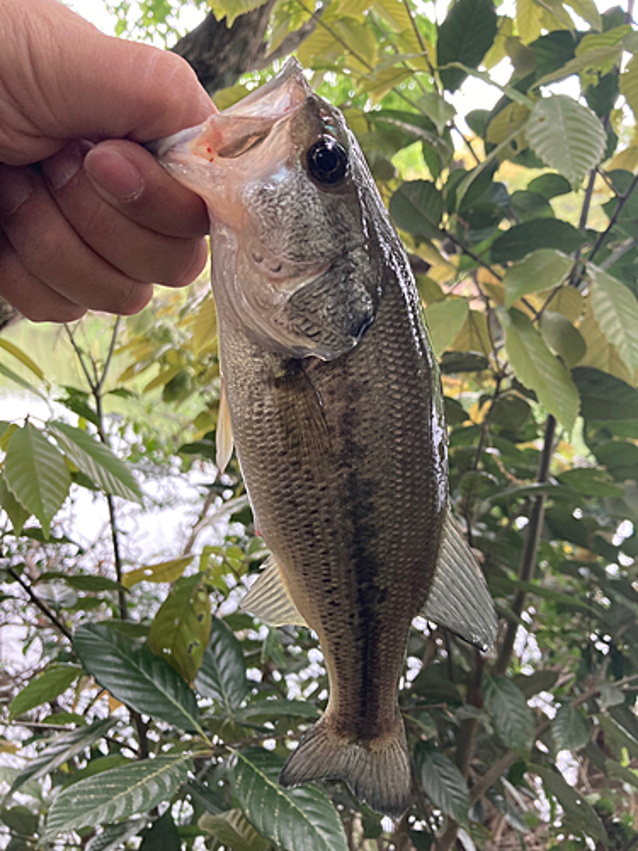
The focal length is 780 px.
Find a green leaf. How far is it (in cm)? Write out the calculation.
Pixel: (118, 793)
Opposite edges: (46, 821), (191, 765)
Size in the image = √((191 - 46)² + (821 - 765)²) = 155 px
Actual size ≈ 7.5 cm
Distance from the camera = focal length × actual size / size in the image = 780 × 7.5 / 155 = 37.7 cm
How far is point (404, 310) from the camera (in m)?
0.324
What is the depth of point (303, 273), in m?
0.326
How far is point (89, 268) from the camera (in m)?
0.401
